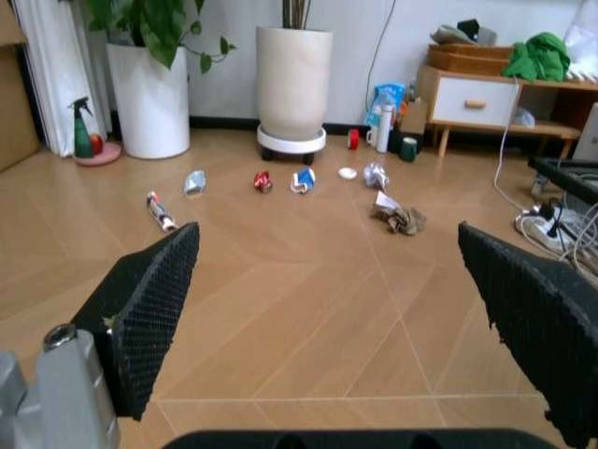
Prompt: Identify the one closer to the camera: point (x=488, y=80) or point (x=113, y=243). Reply in plain English.
Response: That would be point (x=113, y=243).

Prompt: Depth estimate for point (x=24, y=359), please. Reply in plain English.
Response: It's roughly 0.66 metres from the lens.

Prompt: What's the length of the vector from point (x=436, y=250) to point (x=488, y=80)? Reply in plain English.
Response: 1.13 metres or so.

Prompt: Camera distance of point (x=292, y=161)? Reply in plain English.
Response: Estimated at 1.70 metres.

